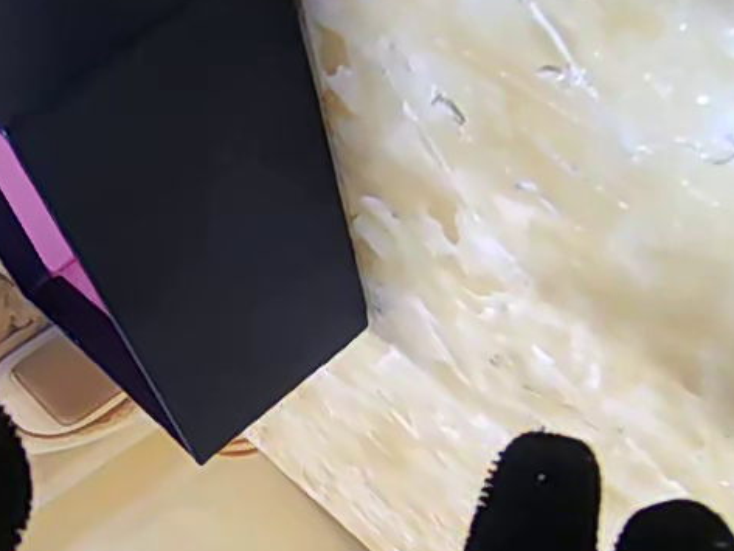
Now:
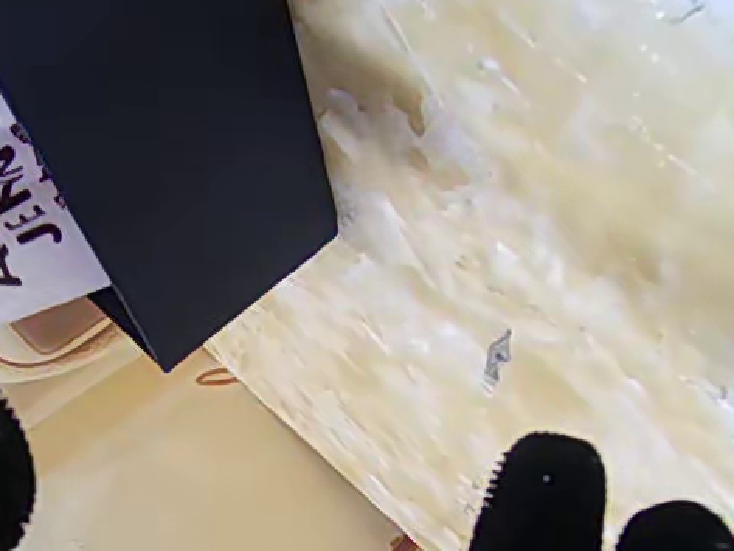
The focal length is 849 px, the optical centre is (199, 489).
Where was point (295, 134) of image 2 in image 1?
[327, 234]
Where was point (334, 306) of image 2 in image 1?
[362, 391]
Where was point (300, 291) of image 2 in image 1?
[328, 375]
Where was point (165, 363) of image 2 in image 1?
[193, 450]
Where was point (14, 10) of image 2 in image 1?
[65, 139]
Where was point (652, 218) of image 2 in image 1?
[694, 335]
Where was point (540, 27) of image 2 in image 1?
[580, 157]
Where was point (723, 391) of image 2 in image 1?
out of view
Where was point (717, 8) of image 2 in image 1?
out of view
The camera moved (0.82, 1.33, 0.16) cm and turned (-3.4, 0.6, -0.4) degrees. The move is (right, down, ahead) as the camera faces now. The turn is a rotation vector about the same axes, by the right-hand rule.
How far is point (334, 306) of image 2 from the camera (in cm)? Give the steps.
Same point in image 1: (362, 391)
Lens distortion: small
With the camera's turn undone = (362, 391) rotated by (3.4, -0.6, 0.4) degrees = (355, 341)
Parallax in y = 341 - 306 = 35 px
Pixels from centre = 341 - 489 = -148 px
Depth = (focal length * move down - pixels from centre * move ahead) / parallax = (849 * 1.33 - (-148) * 0.16) / 35 = (1129.17 - (-23.68)) / 35 = 1152.85 / 35 = 32.9 cm
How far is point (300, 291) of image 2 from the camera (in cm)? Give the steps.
Same point in image 1: (328, 375)
Lens distortion: small
With the camera's turn undone = (328, 375) rotated by (3.4, -0.6, 0.4) degrees = (321, 324)
Parallax in y = 324 - 291 = 33 px
Pixels from centre = 324 - 489 = -165 px
Depth = (focal length * move down - pixels from centre * move ahead) / parallax = (849 * 1.33 - (-165) * 0.16) / 33 = (1129.17 - (-26.4)) / 33 = 1155.57 / 33 = 35.0 cm
